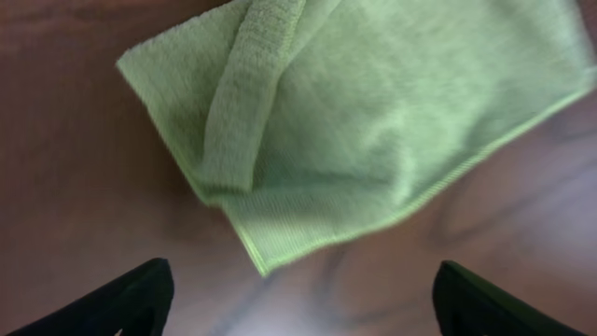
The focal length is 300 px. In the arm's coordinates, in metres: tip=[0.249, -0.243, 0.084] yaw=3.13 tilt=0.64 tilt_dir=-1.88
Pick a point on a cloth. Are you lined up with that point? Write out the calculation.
Cloth: at (330, 103)
Going straight down, the gripper lands at: (266, 247)
Offset right in the image ≈ 0.041 m
Offset up in the image ≈ 0.094 m
Image right, in the arm's axes = (cos(yaw), sin(yaw)) = (cos(3.13), sin(3.13)) = (-1.000, 0.012)
Image up, in the arm's axes = (-sin(yaw), cos(yaw)) = (-0.012, -1.000)
Move = offset right · image right + offset up · image up = 0.041 · (-1.000, 0.012) + 0.094 · (-0.012, -1.000) = (-0.042, -0.094) m
New position = tip + move = (0.249, -0.243) + (-0.042, -0.094) = (0.207, -0.337) m
Length of the move = √((-0.042)² + (-0.094)²) = 0.103 m
Lined up (within 0.02 m)? 0.103 ≥ 0.02, so no
